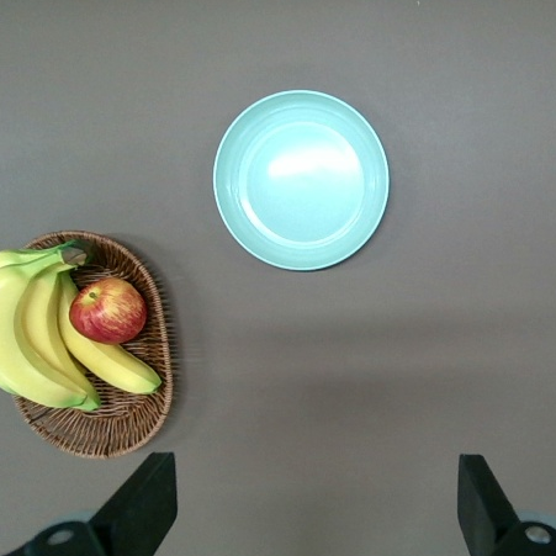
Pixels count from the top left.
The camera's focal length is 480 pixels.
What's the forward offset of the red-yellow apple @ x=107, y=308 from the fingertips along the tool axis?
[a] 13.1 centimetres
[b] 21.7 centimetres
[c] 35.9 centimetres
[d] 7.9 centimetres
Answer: [c] 35.9 centimetres
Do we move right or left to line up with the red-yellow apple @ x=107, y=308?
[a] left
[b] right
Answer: [a] left
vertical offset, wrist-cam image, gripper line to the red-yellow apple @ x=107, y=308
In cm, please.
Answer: Up 0.3 centimetres.
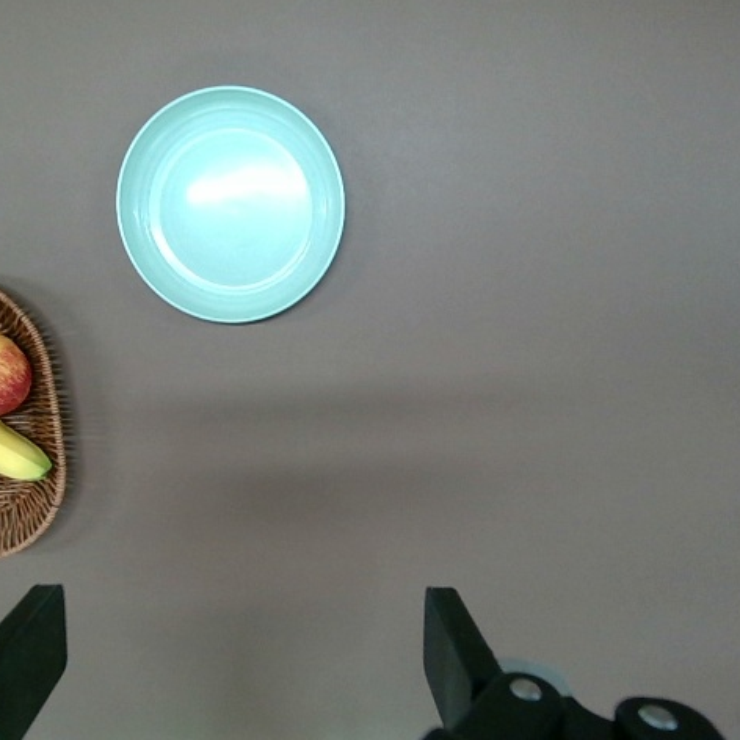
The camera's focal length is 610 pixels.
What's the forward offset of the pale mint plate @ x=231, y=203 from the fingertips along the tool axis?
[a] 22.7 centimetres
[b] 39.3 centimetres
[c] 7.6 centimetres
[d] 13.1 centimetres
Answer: [b] 39.3 centimetres
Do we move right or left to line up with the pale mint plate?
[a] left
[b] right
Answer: [a] left
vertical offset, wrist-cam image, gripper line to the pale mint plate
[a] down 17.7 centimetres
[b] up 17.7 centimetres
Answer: [b] up 17.7 centimetres
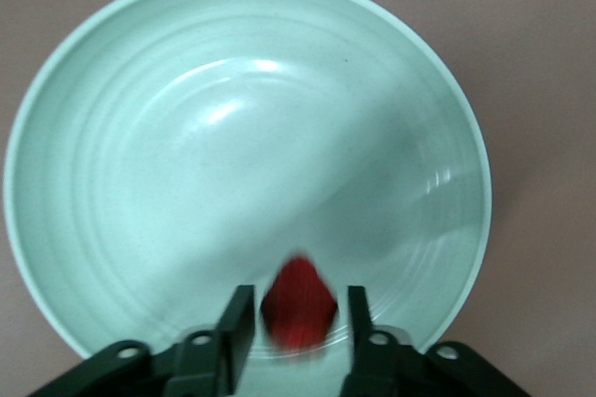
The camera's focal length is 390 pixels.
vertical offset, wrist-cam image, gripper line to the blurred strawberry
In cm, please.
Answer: Up 0.7 centimetres.
